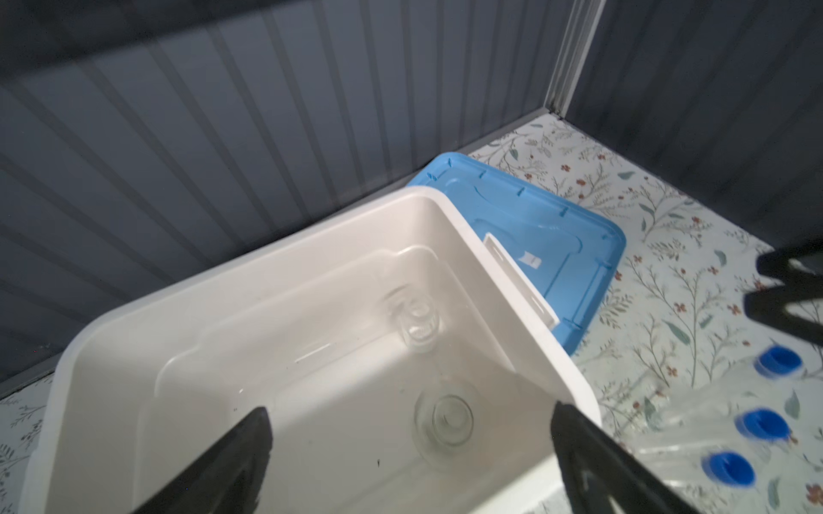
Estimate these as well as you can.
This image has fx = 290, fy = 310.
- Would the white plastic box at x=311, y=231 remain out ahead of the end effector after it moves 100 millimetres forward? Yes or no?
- Yes
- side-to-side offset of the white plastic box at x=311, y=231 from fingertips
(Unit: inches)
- It's 3.4 inches left.
